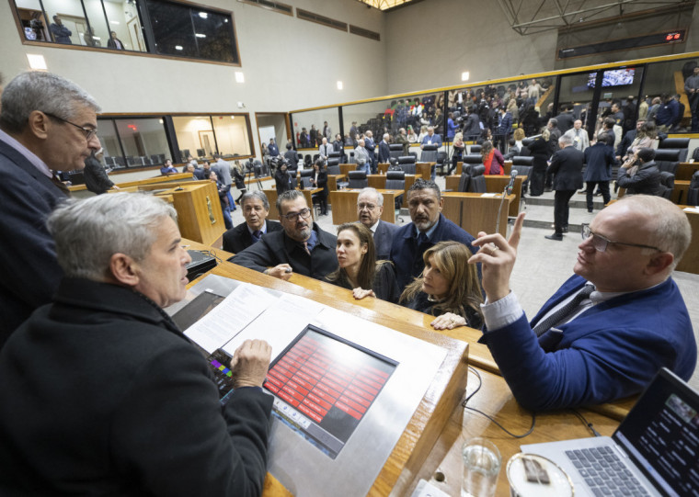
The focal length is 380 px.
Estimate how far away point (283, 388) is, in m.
0.830
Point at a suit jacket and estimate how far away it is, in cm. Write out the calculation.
Position in the image: (596, 349)
Endpoints: (500, 371), (690, 327)
Span in the image = √((690 - 500)² + (371 - 327)²) = 195 px
Physical span ≈ 42.9 cm
Distance from the camera = focal length · physical span / span in the image = 380 · 42.9 / 195 = 83.6 cm
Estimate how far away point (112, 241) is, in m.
0.699
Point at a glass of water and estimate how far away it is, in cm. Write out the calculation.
Position in the image: (480, 468)
Endpoints: (477, 496), (482, 438)
Span in the image = √((482 - 477)² + (496 - 438)²) = 58 px
Physical span ≈ 10.9 cm
Distance from the camera = focal length · physical span / span in the image = 380 · 10.9 / 58 = 71.4 cm
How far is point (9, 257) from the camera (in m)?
0.956
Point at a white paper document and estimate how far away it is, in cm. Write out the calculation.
Position in the image: (230, 316)
Endpoints: (195, 342), (266, 291)
Span in the image = √((266 - 195)² + (342 - 291)²) = 87 px
Physical span ≈ 24.3 cm
Distance from the camera = focal length · physical span / span in the image = 380 · 24.3 / 87 = 106.1 cm
